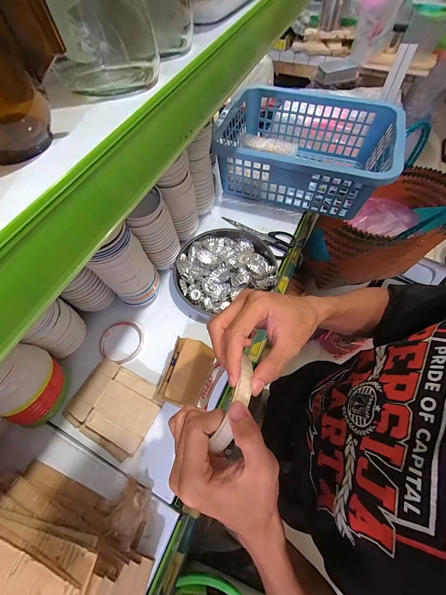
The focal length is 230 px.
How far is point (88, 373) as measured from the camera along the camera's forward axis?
0.433 m

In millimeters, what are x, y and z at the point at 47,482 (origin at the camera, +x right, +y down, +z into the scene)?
(-265, 280, 354)

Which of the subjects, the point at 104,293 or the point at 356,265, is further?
the point at 356,265

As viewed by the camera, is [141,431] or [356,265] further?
[356,265]

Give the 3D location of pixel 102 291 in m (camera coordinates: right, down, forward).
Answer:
(-0.226, -0.012, 0.439)

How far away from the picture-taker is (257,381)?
0.196 metres

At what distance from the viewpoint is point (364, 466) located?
23.9cm

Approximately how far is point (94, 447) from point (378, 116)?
3.101 ft

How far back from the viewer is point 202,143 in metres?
0.490

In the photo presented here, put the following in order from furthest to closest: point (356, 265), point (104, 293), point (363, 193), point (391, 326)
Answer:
1. point (356, 265)
2. point (363, 193)
3. point (104, 293)
4. point (391, 326)

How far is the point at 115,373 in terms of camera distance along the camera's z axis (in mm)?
409

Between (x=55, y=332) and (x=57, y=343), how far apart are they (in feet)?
0.089

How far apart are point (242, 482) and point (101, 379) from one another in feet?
1.076

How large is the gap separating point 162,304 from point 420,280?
1.151 metres

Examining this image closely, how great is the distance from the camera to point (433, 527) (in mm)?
168

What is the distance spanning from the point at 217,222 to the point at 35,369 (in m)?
0.478

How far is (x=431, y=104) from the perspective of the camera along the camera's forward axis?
1.439 m

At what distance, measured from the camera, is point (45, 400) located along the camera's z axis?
398 millimetres

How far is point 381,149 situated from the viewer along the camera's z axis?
626 millimetres

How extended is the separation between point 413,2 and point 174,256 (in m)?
1.681

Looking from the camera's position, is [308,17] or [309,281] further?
[308,17]

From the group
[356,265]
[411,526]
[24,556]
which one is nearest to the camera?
[411,526]

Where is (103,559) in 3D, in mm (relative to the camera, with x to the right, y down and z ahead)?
(-137, 298, 268)
